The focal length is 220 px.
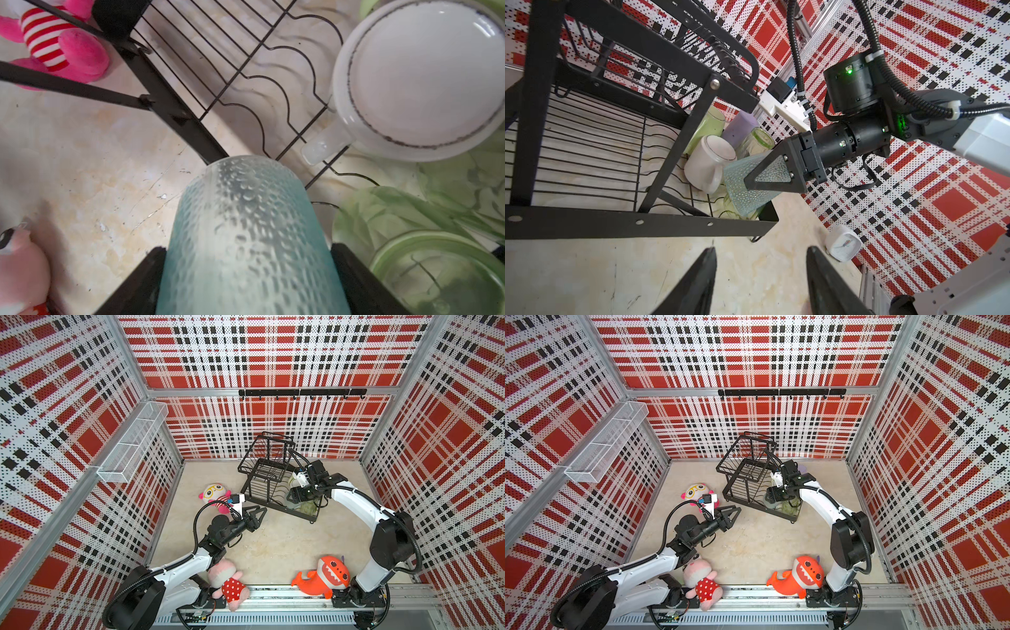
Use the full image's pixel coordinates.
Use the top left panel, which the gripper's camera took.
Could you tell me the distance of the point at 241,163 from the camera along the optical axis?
0.311 ft

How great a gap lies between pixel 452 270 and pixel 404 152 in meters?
0.056

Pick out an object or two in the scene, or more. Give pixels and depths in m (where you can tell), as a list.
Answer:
- teal glass (249, 247)
- white mug (427, 73): 0.112 m

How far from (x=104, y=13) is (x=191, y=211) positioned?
0.268 metres

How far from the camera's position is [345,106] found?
12.5cm

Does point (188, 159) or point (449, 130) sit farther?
point (188, 159)

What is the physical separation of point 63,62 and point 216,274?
1.108 feet

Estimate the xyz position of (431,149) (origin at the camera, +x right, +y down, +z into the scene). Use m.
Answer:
(0.094, -0.004, 0.116)

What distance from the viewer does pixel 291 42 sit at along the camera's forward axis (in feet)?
0.686

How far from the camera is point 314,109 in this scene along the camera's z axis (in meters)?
0.208

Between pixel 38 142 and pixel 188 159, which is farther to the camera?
pixel 38 142

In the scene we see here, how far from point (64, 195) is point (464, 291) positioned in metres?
0.460

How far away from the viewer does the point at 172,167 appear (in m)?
0.280

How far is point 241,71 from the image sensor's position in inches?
8.92

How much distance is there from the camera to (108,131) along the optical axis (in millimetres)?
309

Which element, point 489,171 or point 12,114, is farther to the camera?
point 12,114

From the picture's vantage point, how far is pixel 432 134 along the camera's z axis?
11.5 centimetres

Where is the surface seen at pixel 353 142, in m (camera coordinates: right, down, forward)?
(0.064, -0.010, 0.139)
